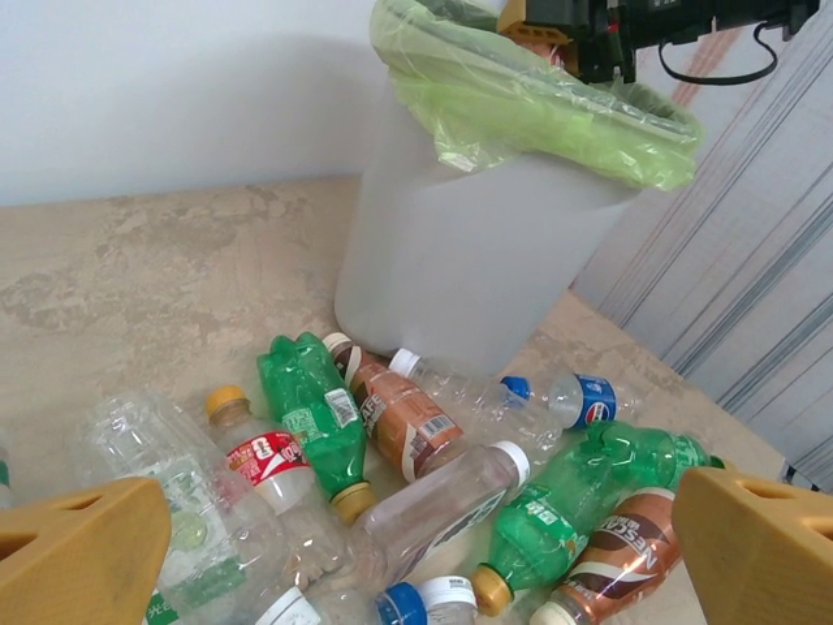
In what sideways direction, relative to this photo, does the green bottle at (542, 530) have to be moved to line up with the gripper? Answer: left
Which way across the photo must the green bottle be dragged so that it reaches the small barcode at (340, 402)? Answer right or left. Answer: left
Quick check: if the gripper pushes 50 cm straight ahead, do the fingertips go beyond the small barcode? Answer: yes
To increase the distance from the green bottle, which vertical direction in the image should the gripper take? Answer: up
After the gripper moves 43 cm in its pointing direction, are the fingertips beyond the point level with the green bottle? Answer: yes
